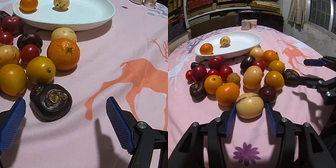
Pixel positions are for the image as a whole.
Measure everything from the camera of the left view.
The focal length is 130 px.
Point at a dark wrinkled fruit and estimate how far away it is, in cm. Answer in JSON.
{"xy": [51, 102], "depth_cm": 13.0}
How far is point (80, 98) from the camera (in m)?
0.152
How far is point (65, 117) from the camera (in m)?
0.135
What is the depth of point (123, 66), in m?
0.192
